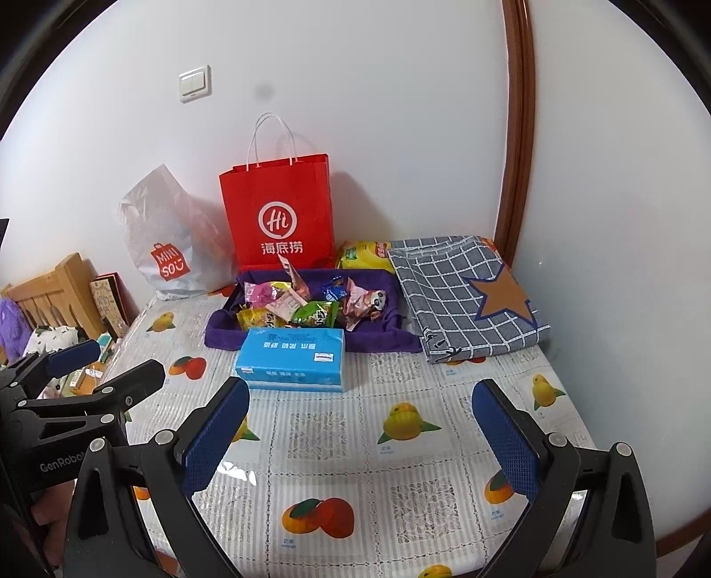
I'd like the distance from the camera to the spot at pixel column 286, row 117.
49.2 centimetres

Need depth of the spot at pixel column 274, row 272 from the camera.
60.0 centimetres

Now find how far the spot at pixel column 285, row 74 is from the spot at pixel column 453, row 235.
58.9 centimetres

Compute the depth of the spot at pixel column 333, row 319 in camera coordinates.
46.0 centimetres

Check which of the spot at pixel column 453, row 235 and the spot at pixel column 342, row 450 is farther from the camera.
the spot at pixel column 453, row 235

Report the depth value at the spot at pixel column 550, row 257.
52.6 centimetres

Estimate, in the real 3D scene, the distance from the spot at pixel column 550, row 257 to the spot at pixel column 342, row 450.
59.3 centimetres

